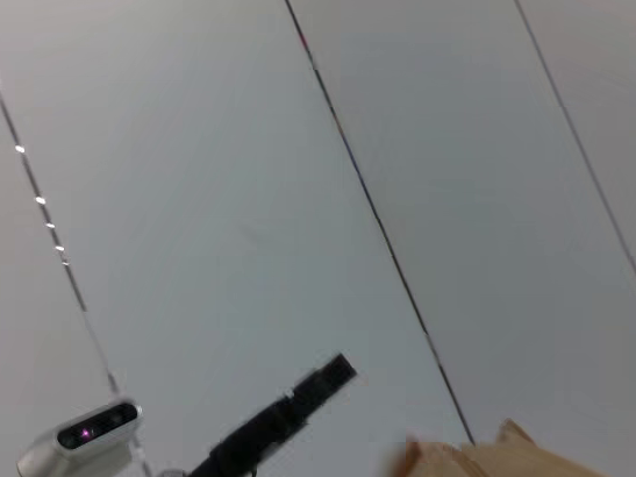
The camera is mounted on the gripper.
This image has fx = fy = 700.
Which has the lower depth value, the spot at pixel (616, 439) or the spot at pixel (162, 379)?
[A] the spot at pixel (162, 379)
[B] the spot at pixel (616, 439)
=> B
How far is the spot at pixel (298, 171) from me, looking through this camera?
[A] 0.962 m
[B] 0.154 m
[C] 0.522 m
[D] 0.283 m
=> A
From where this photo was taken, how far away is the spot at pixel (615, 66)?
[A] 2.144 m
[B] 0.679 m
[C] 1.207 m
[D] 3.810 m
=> B
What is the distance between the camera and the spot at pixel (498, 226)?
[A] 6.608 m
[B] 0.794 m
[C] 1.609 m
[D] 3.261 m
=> B
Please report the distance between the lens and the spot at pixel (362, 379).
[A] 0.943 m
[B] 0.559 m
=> A
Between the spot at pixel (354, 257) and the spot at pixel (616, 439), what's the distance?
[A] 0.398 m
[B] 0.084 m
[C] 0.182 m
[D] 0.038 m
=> A
